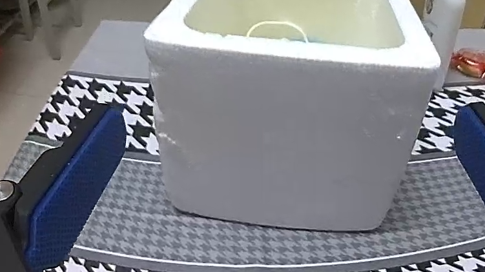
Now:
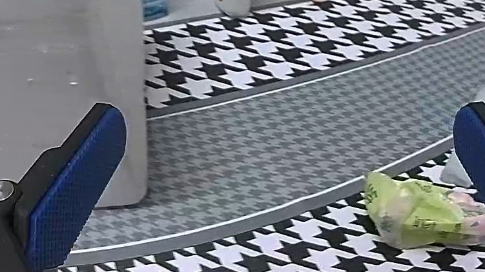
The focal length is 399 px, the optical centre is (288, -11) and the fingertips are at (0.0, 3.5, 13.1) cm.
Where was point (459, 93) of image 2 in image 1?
out of view
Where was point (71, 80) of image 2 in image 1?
[396, 136]
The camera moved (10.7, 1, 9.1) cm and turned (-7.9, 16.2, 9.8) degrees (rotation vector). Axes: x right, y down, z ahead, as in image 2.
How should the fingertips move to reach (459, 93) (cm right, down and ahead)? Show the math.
Same point in image 1: out of view, so can't triangulate
Depth ~ 31.6 cm
Right of the camera ~ 14.8 cm
Down from the camera ~ 9.0 cm
From the fingertips = (right, down, depth) - fingertips = (14.8, 9.0, 31.6) - (0.0, 3.5, 13.1) = (14.8, 5.5, 18.5) cm
Between the fingers? no
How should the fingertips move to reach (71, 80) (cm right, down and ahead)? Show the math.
Same point in image 1: (396, 136)
Lens distortion: too large to triangulate
Depth ~ 15.4 cm
Right of the camera ~ -9.6 cm
Down from the camera ~ 4.0 cm
From the fingertips = (right, down, depth) - fingertips = (-9.6, 4.0, 15.4) - (0.0, 3.5, 13.1) = (-9.6, 0.5, 2.3) cm
Between the fingers? no
